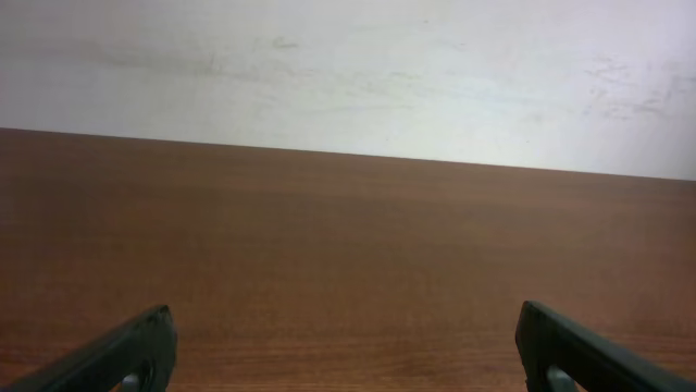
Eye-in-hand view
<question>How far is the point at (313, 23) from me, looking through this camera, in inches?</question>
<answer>20.6 in</answer>
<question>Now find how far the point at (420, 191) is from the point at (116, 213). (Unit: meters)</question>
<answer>0.404 m</answer>
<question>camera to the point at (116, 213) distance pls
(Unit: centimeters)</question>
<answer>40.7 cm</answer>
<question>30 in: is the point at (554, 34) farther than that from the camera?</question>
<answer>no</answer>
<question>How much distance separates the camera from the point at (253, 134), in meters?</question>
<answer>0.599 m</answer>
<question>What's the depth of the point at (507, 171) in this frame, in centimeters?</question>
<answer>64.8 cm</answer>
